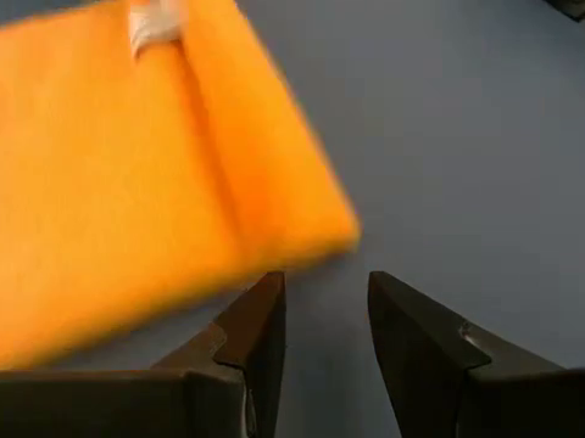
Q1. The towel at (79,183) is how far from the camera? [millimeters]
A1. Roughly 144 millimeters

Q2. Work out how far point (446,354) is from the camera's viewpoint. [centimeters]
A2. Roughly 6.3 centimeters

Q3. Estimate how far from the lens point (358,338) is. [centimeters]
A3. Roughly 12.6 centimeters

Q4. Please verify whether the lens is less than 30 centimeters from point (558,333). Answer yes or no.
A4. Yes

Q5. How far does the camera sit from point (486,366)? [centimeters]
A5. Roughly 5.8 centimeters

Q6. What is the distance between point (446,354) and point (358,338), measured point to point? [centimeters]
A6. Roughly 6.6 centimeters

